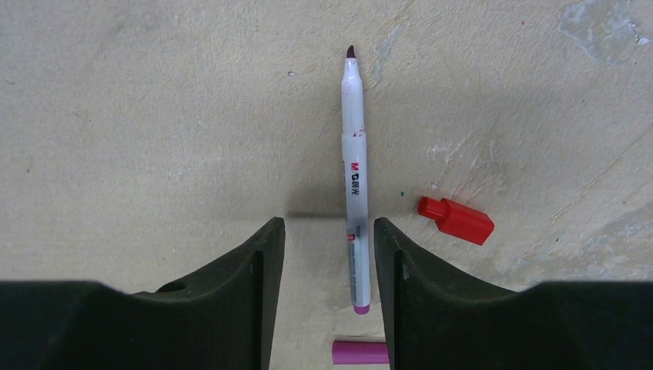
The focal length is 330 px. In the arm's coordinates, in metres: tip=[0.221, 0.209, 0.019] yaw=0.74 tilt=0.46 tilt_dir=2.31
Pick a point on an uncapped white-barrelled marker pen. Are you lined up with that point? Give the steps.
Uncapped white-barrelled marker pen: pixel (354, 177)
Where the gripper would land: (329, 213)
Gap right in the image ≈ 0.011 m
Gap up in the image ≈ 0.021 m
Image right, in the arm's axes = (cos(yaw), sin(yaw)) = (cos(0.74), sin(0.74)) = (0.738, 0.674)
Image up, in the arm's axes = (-sin(yaw), cos(yaw)) = (-0.674, 0.738)
Move = gap right × image right + gap up × image up = 0.011 × (0.738, 0.674) + 0.021 × (-0.674, 0.738) = (-0.006, 0.023) m
New position = tip + move = (0.221, 0.209) + (-0.006, 0.023) = (0.215, 0.232) m
Distance to move = √((-0.006)² + 0.023²) = 0.024 m
Lined up (within 0.02 m)? 0.024 ≥ 0.02, so no
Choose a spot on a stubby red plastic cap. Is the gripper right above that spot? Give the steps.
Stubby red plastic cap: pixel (456, 220)
Where the gripper would land: (329, 213)
Gap right in the image ≈ 0.057 m
Gap up in the image ≈ 0.003 m
Image right, in the arm's axes = (cos(yaw), sin(yaw)) = (cos(0.74), sin(0.74)) = (0.738, 0.674)
Image up, in the arm's axes = (-sin(yaw), cos(yaw)) = (-0.674, 0.738)
Move = gap right × image right + gap up × image up = 0.057 × (0.738, 0.674) + 0.003 × (-0.674, 0.738) = (0.040, 0.041) m
New position = tip + move = (0.221, 0.209) + (0.040, 0.041) = (0.261, 0.250) m
Distance to move = √(0.040² + 0.041²) = 0.057 m
Lined up (within 0.02 m)? 0.057 ≥ 0.02, so no
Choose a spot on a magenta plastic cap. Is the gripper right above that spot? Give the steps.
Magenta plastic cap: pixel (359, 352)
Where the gripper would land: (329, 213)
Gap right in the image ≈ 0.017 m
Gap up in the image ≈ -0.093 m
Image right, in the arm's axes = (cos(yaw), sin(yaw)) = (cos(0.74), sin(0.74)) = (0.738, 0.674)
Image up, in the arm's axes = (-sin(yaw), cos(yaw)) = (-0.674, 0.738)
Move = gap right × image right + gap up × image up = 0.017 × (0.738, 0.674) + (-0.093) × (-0.674, 0.738) = (0.075, -0.057) m
New position = tip + move = (0.221, 0.209) + (0.075, -0.057) = (0.296, 0.152) m
Distance to move = √(0.075² + (-0.057)²) = 0.094 m
Lined up (within 0.02 m)? 0.094 ≥ 0.02, so no
